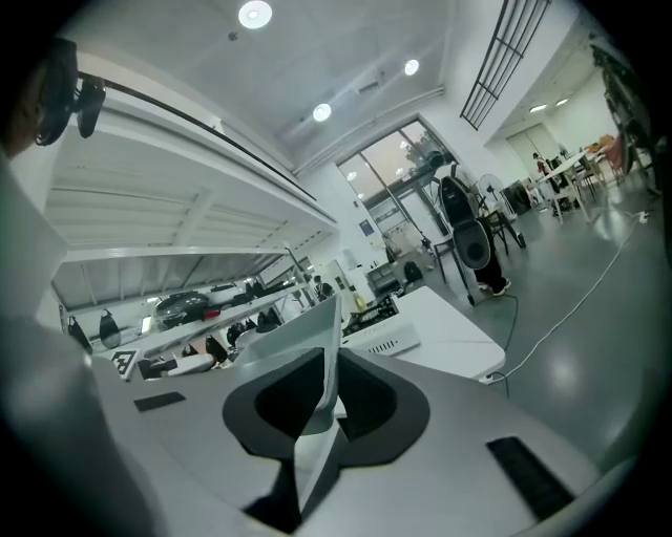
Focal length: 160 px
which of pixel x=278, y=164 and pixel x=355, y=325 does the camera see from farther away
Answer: pixel x=278, y=164
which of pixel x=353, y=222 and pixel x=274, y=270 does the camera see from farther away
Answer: pixel x=274, y=270
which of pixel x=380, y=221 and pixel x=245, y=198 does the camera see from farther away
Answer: pixel x=380, y=221
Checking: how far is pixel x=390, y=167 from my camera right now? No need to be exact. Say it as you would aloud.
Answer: four hundred forty-two centimetres
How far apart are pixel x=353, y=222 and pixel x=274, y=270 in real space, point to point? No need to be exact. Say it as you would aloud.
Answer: three hundred six centimetres
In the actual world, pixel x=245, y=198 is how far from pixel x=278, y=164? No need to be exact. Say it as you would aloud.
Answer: three hundred thirty-nine centimetres
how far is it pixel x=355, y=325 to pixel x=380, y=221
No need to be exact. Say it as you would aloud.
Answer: four hundred forty-nine centimetres
